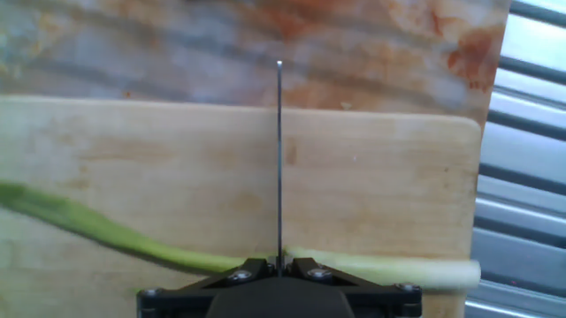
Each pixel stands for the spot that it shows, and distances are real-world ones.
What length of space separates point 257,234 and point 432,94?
0.525 feet

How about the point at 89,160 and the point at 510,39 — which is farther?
the point at 510,39

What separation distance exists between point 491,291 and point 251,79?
0.792 ft

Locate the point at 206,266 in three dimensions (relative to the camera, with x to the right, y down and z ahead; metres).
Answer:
(-0.054, 0.076, 0.274)

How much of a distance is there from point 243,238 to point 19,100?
0.173 meters

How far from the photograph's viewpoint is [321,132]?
0.894 feet

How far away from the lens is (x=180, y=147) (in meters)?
0.269

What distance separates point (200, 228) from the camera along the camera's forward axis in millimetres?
275

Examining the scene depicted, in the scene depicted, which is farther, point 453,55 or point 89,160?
point 453,55

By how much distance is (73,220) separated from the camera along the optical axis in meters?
0.270

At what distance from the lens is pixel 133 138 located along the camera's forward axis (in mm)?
267

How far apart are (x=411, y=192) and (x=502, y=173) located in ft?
0.254

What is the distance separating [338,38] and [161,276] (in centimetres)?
20.7

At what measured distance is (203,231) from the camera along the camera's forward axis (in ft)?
0.903

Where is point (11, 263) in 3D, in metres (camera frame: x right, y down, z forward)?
(-0.187, 0.074, 0.272)

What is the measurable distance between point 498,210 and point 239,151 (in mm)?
198

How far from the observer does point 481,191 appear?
0.299 metres

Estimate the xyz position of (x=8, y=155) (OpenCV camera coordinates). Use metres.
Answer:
(-0.183, 0.000, 0.265)

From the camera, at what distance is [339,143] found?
274mm

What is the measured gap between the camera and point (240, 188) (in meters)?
0.273
